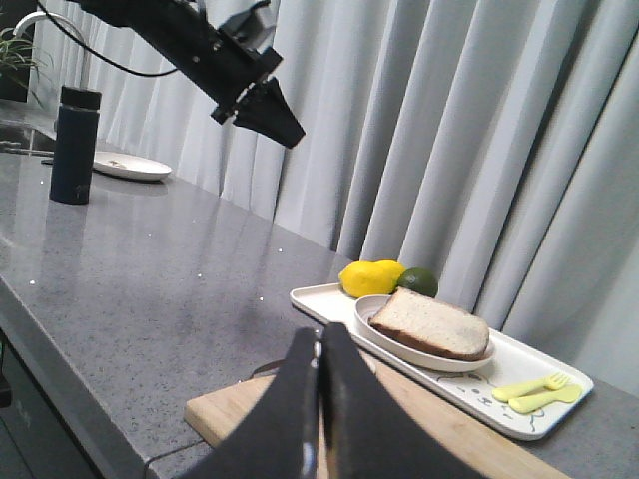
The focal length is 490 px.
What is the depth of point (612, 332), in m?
0.746
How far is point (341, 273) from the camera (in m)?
0.808
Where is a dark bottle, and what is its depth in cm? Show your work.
Location: (75, 145)
Edges: (68, 204), (81, 89)
Size in the image = sqrt((81 - 68)^2 + (204 - 89)^2) = 116 px
Physical size: about 21.5 cm
Depth = focal length * physical size / size in the image = 490 * 21.5 / 116 = 90.8 cm
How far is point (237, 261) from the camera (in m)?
0.846
